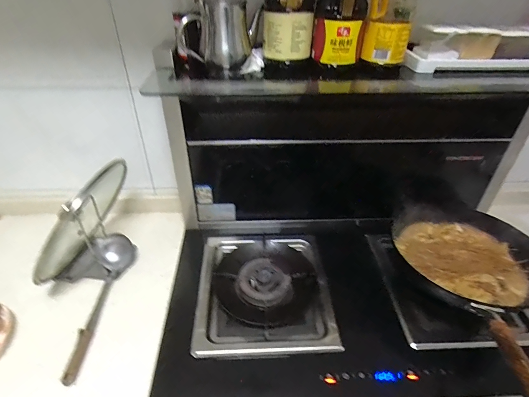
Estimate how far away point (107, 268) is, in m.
0.678
